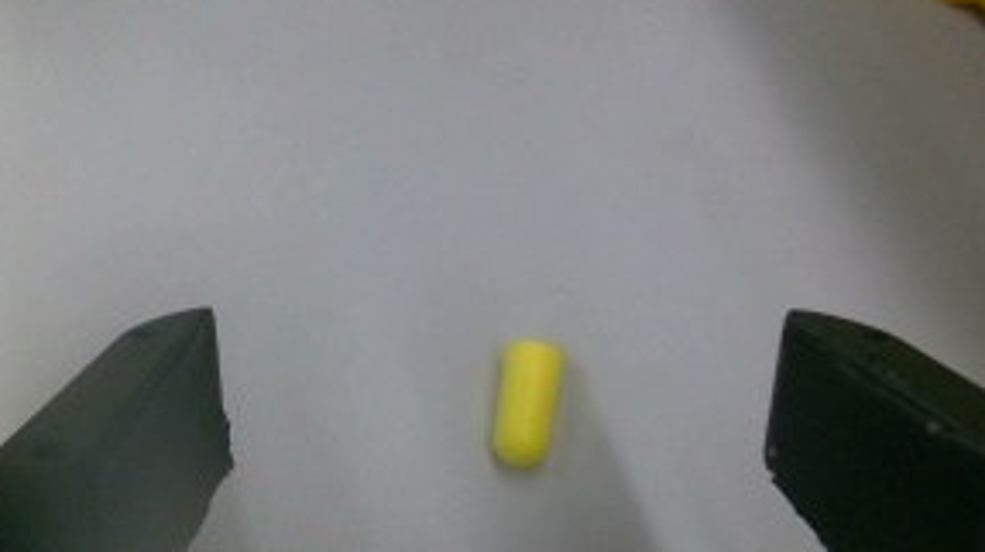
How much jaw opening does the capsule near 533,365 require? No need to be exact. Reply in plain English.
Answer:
Looks like 1 cm.
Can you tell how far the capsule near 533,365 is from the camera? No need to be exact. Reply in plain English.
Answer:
It's 15 cm away.
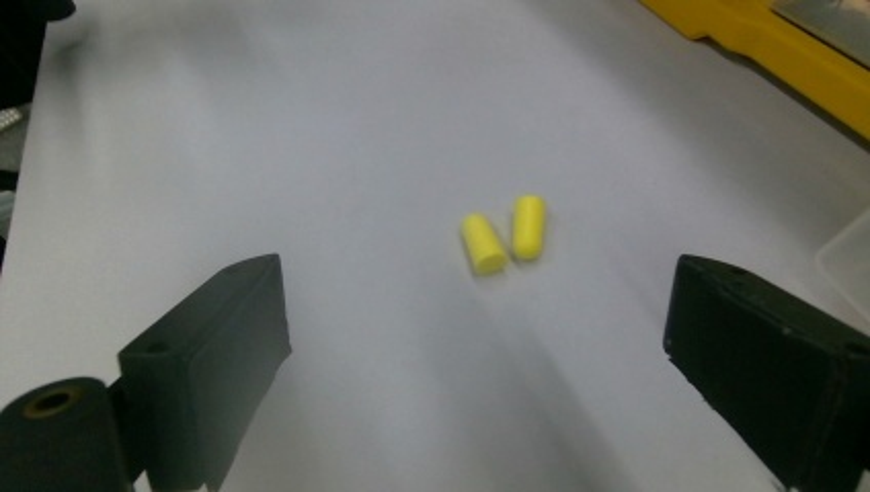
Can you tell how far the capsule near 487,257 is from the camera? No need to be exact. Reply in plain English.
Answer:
It's 16 cm away.
